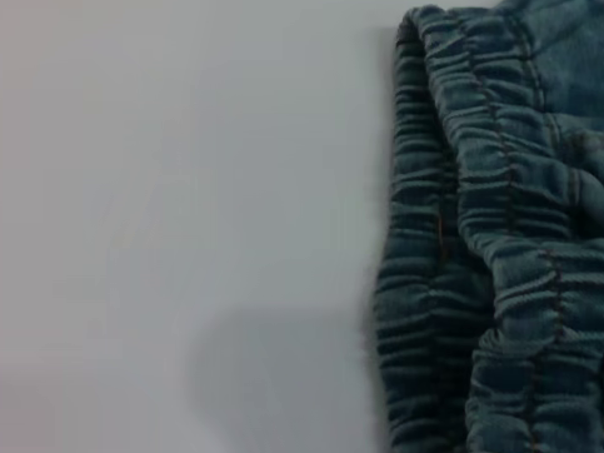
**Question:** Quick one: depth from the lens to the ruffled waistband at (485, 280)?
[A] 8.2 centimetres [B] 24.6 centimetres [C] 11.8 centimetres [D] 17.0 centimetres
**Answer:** B

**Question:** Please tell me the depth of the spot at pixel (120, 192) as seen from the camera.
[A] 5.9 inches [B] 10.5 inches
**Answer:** B

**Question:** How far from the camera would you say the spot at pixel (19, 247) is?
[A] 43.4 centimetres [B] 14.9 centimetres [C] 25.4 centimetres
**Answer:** C

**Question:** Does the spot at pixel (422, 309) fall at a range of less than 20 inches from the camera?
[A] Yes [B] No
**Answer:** A

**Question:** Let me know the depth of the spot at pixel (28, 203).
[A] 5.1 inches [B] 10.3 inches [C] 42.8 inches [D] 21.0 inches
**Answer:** B

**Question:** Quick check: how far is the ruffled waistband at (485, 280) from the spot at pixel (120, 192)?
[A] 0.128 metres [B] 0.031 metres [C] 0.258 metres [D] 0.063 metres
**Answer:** A

